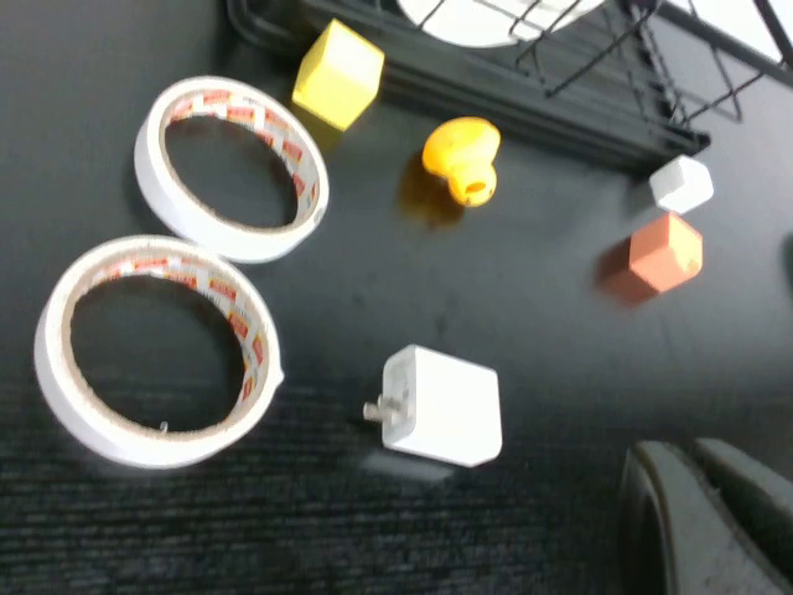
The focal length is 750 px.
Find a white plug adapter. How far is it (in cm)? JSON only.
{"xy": [441, 407], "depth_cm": 35.7}
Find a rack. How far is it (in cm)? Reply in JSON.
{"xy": [558, 87], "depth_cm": 56.0}
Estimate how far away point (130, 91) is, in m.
0.372
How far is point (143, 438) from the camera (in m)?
0.283
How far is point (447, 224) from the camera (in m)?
0.469
